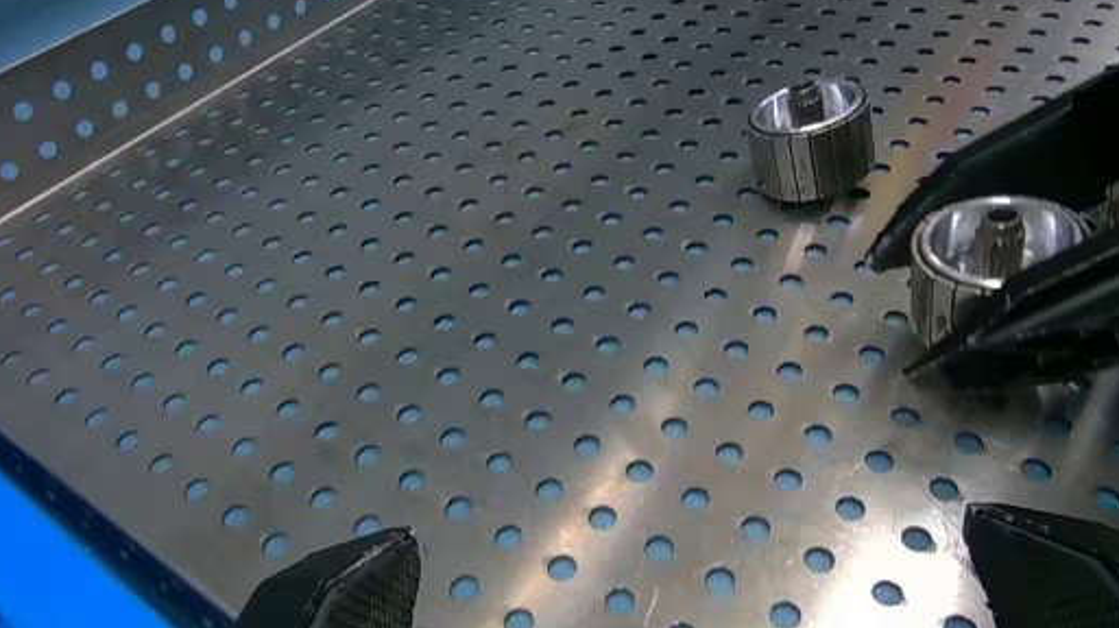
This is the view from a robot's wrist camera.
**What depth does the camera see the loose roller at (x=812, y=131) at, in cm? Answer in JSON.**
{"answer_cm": 24}

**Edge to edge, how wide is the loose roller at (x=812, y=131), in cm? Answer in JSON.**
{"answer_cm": 4}

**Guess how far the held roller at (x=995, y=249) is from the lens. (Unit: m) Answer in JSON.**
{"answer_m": 0.18}

